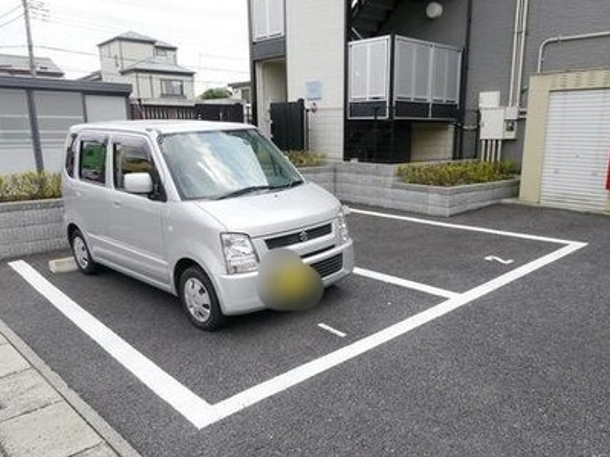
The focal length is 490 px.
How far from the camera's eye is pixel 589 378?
3.15 meters

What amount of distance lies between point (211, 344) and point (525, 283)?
132 inches

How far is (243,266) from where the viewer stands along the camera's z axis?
12.8ft

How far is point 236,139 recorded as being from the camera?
500 centimetres

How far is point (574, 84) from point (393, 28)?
615 cm

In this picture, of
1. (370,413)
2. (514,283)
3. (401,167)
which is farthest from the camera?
(401,167)

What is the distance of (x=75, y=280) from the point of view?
586 cm

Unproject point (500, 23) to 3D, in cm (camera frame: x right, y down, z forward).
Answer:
(454, -472, 1120)

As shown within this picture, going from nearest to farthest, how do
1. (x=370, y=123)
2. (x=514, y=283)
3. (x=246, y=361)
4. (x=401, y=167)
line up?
(x=246, y=361)
(x=514, y=283)
(x=401, y=167)
(x=370, y=123)

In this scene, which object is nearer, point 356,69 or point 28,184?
point 28,184

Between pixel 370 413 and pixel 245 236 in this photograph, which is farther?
pixel 245 236

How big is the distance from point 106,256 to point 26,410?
7.92ft

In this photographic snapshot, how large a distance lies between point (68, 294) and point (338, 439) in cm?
387

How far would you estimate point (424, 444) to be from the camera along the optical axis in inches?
102

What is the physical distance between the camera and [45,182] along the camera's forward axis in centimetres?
745

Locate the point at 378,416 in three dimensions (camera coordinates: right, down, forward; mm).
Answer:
(448, 1145, 2864)

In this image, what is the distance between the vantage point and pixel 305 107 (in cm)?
1280

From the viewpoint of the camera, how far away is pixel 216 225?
3.90 m

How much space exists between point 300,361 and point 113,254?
8.77 ft

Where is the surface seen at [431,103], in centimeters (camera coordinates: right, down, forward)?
(300, -293, 1139)

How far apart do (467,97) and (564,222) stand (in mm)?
5143

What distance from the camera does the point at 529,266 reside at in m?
5.65

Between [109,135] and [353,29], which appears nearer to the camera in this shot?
[109,135]
